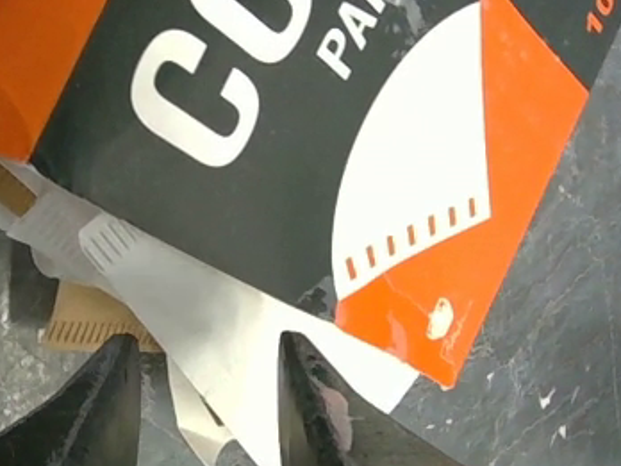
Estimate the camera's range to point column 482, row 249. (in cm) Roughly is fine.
20 centimeters
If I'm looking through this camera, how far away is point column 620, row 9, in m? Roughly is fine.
0.21 meters
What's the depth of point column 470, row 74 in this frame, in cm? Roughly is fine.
18 centimeters
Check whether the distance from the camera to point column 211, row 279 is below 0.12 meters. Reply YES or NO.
NO
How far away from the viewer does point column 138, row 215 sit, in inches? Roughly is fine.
5 inches
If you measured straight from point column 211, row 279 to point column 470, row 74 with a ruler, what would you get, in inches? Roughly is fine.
3 inches
